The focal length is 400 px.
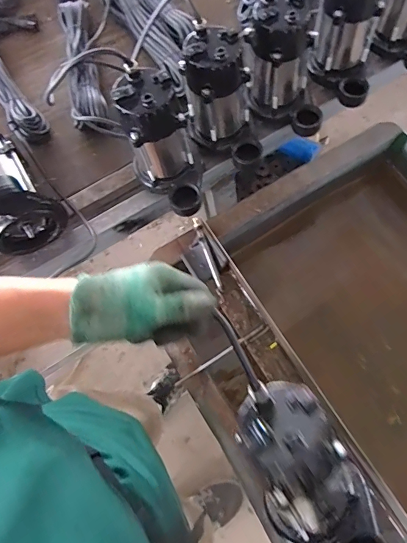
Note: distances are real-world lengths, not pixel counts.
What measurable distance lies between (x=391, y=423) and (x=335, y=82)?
64.4cm

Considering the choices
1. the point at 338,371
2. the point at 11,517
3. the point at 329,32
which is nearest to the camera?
the point at 11,517

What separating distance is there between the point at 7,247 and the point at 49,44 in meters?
0.506

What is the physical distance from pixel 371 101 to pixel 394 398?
1378 mm

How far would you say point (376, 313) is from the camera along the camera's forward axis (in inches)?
31.05

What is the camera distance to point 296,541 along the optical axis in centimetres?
48.7

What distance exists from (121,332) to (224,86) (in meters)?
0.412

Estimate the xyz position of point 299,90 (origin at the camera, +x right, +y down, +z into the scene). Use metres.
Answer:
(0.181, -0.339, 0.706)

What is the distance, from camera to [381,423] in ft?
2.425

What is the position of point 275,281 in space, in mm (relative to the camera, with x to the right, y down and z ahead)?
(150, 18, 817)

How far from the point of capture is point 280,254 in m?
0.823

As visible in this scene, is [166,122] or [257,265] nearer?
[166,122]

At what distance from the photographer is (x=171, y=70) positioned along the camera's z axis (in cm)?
73.8

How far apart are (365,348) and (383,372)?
0.175 ft

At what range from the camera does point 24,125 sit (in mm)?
730

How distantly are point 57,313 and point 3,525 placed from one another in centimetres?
15.5

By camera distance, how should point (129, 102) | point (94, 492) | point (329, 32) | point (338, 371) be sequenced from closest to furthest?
1. point (94, 492)
2. point (129, 102)
3. point (329, 32)
4. point (338, 371)

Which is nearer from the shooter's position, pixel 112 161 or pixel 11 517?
pixel 11 517

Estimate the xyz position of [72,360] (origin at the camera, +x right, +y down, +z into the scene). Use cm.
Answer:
(-38.8, 26.0, 125.0)

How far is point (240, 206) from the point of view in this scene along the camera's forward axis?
693 mm

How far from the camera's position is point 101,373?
4.641ft

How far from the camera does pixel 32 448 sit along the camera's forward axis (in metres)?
0.316

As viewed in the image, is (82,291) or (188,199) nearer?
(82,291)
